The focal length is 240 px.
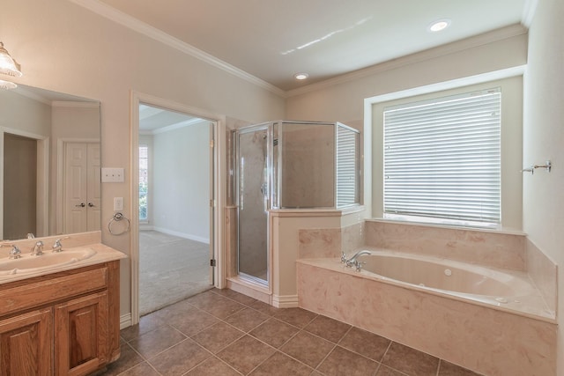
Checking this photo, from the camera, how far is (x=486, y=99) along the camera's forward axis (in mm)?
2496

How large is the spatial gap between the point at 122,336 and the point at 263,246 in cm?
143

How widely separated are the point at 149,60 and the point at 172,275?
8.54 ft

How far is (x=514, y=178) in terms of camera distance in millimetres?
2381

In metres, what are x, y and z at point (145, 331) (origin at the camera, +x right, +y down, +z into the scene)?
(-1.14, 1.21, 2.04)

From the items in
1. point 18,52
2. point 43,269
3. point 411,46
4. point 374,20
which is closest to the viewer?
point 43,269

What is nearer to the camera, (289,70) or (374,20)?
(374,20)

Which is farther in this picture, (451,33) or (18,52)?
(451,33)

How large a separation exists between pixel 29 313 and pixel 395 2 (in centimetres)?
307

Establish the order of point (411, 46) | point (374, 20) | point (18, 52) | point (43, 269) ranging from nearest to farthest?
point (43, 269) → point (18, 52) → point (374, 20) → point (411, 46)

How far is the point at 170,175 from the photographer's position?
603 cm

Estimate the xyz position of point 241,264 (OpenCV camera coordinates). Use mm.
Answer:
(-493, 922, 2926)

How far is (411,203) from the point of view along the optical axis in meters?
2.97

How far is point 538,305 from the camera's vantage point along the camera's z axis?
156 centimetres

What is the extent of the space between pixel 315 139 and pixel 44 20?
2438mm

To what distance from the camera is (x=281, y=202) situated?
103 inches

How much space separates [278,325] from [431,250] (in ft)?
6.03

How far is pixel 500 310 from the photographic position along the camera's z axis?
5.09 feet

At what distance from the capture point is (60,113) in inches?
69.9

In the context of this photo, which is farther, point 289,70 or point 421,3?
point 289,70

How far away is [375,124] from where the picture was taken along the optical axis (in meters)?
3.17

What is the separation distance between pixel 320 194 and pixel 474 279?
64.6 inches

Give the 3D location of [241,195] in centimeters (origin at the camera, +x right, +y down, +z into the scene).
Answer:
(-49, 9, 297)
